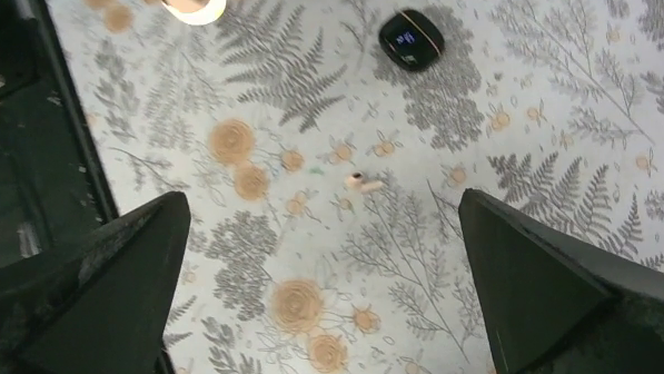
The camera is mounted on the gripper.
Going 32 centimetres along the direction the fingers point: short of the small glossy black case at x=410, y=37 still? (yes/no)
No

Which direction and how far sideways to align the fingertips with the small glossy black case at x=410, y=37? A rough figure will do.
Probably 0.07 metres to the right.

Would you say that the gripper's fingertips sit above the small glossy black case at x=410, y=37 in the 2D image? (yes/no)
No.

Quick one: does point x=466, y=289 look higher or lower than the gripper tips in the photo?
In the photo, point x=466, y=289 appears lower than the gripper tips.

